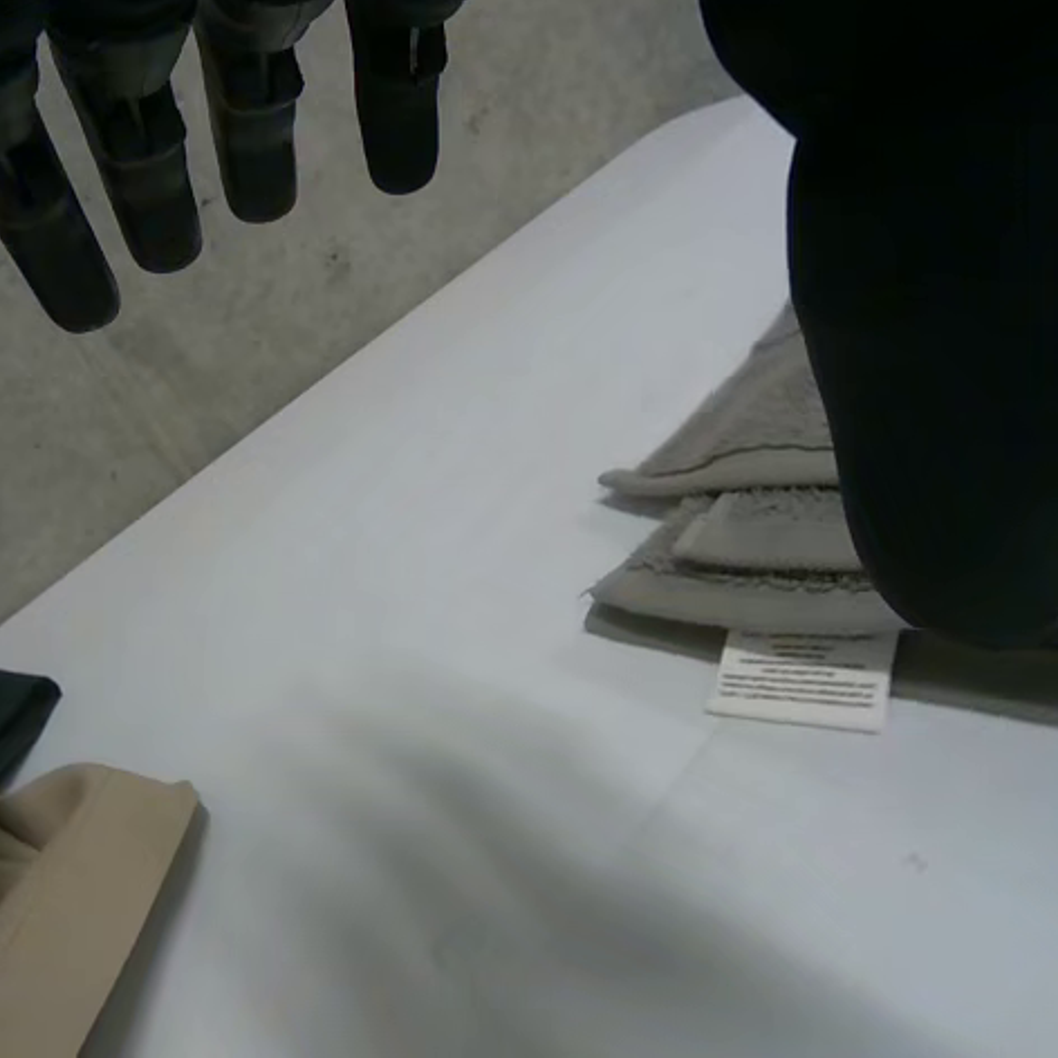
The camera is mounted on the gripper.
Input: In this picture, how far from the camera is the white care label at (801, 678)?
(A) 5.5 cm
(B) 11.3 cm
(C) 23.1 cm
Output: C
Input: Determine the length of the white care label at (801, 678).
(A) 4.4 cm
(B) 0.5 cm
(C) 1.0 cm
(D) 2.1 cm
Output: A
